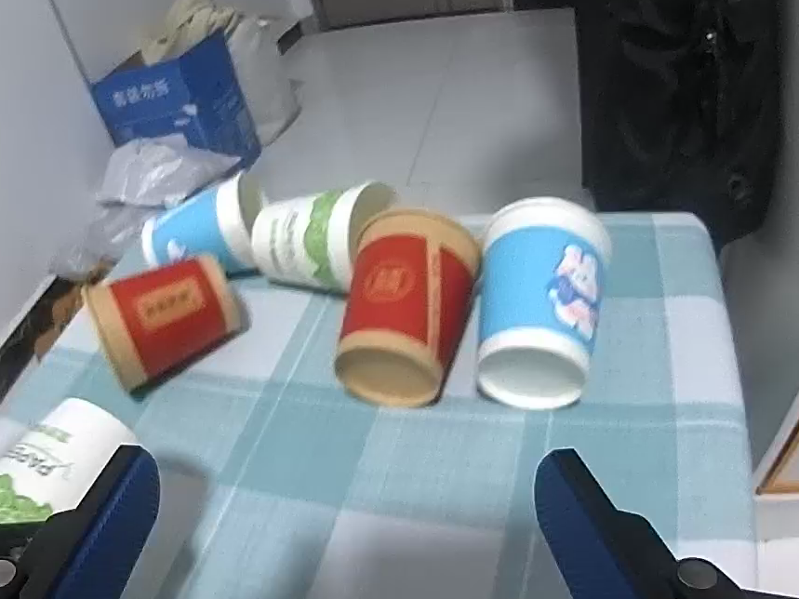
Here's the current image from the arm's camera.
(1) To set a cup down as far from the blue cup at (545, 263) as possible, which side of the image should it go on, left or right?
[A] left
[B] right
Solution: A
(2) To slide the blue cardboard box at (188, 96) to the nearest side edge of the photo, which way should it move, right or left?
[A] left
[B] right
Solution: A
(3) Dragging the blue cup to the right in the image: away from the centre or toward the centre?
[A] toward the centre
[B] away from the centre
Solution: B
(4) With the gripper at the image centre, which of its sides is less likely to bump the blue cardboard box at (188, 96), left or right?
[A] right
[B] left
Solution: A
